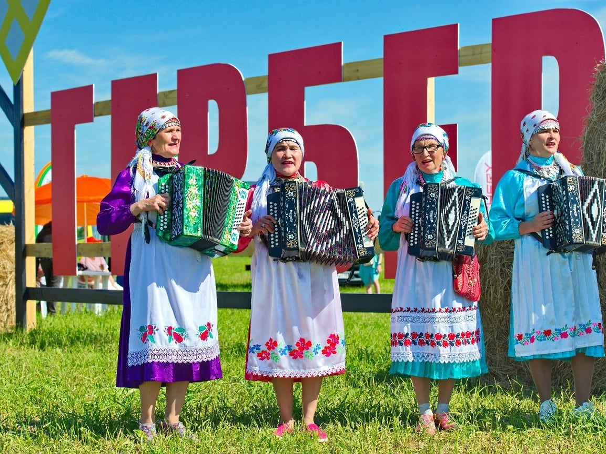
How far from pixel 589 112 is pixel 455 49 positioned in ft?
4.58

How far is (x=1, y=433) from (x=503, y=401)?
3236 mm

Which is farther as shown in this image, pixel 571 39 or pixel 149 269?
pixel 571 39

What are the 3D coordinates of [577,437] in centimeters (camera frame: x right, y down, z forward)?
(151, 116, 371)

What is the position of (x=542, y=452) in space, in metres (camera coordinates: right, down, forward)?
(1.24, 1.17, 3.50)

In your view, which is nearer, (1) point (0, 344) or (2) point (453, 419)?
(2) point (453, 419)

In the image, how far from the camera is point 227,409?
4.53m

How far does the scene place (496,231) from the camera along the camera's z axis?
4.07m

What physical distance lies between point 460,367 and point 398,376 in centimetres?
175

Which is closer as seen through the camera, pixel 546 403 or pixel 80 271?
pixel 546 403

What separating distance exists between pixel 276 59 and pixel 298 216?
3.82 meters

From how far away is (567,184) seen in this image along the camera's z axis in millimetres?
3908

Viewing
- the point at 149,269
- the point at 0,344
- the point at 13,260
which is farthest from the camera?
the point at 13,260

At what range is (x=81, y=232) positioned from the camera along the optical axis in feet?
71.4

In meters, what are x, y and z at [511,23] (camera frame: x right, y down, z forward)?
(1.80, -1.76, 5.85)

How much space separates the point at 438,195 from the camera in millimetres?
3776

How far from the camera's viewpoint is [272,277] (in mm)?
3800

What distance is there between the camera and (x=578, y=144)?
5.53 m

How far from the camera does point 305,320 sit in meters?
3.77

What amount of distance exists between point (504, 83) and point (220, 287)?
11.3m

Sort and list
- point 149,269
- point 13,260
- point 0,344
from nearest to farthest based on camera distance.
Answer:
point 149,269, point 0,344, point 13,260

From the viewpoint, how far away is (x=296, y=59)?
22.9 feet

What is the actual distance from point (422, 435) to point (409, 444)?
0.16 meters
